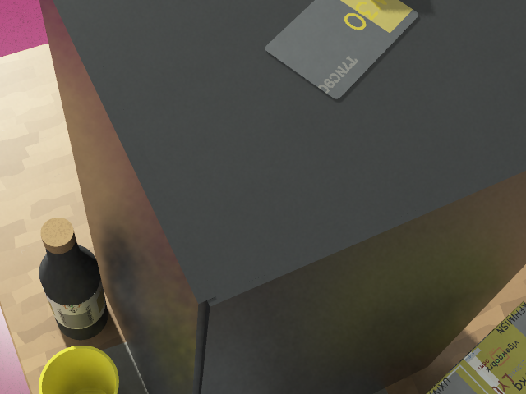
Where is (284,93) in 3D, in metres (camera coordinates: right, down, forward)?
(0.012, -0.058, 0.464)

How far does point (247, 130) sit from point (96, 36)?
10.5 cm

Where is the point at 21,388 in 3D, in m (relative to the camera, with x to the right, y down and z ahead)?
(-0.526, 0.419, 1.791)

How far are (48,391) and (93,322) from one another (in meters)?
0.103

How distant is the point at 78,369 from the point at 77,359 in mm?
26

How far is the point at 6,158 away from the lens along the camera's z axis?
3.451 feet

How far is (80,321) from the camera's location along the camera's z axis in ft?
2.937

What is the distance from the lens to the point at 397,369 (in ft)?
2.884

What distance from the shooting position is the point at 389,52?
19.09 inches

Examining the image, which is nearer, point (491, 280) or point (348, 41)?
point (348, 41)

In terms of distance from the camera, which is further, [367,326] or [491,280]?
[491,280]

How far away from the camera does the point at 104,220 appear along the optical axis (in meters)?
0.668

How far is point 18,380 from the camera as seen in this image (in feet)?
5.900

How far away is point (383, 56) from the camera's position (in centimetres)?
48.3

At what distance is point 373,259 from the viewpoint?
1.528ft

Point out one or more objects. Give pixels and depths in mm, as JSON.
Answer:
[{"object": "card", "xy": [339, 40], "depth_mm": 485}]

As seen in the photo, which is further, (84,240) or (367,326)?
(84,240)

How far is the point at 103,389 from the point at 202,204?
0.552m
